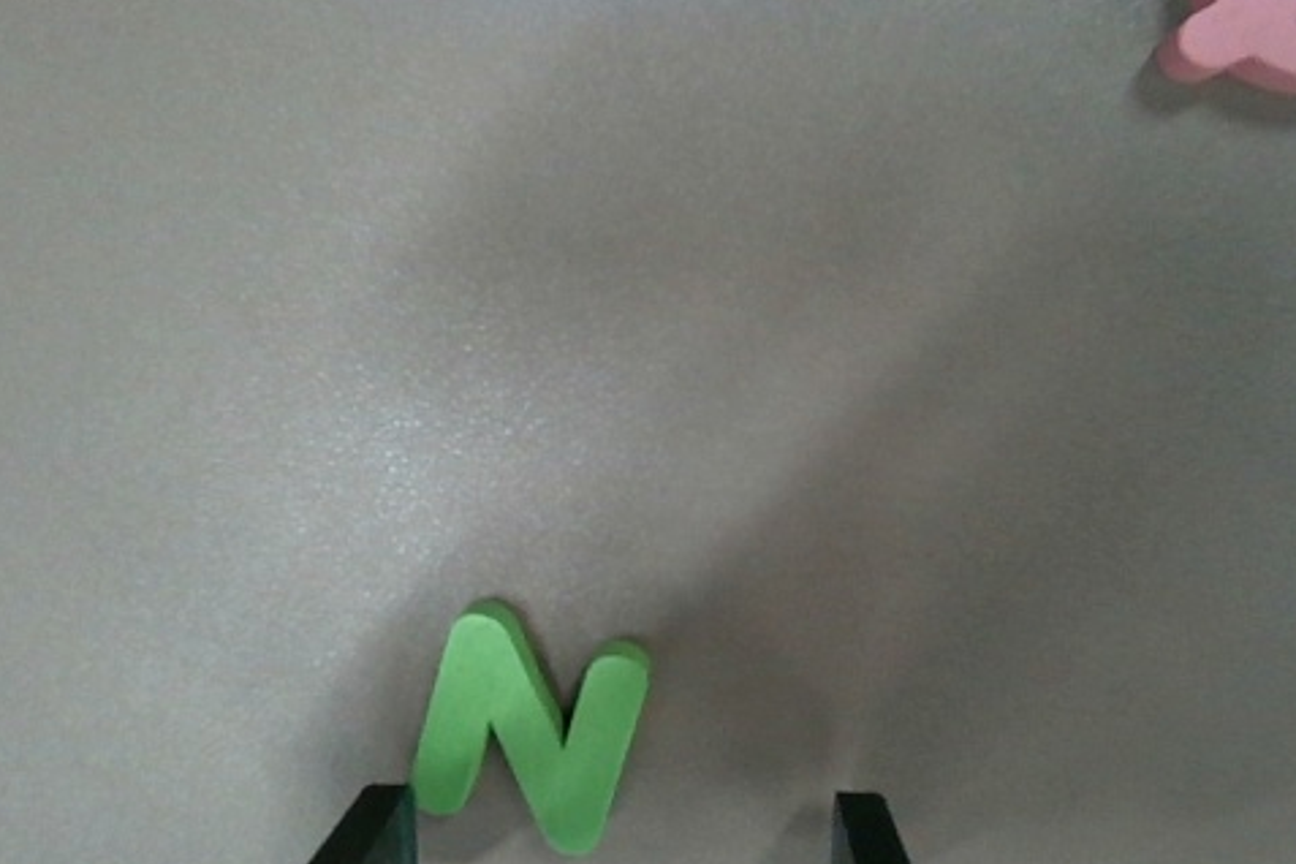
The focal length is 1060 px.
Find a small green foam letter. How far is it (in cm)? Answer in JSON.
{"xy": [490, 691], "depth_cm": 15.2}
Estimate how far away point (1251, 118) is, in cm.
14.3
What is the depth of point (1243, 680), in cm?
15.5
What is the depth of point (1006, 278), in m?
0.15
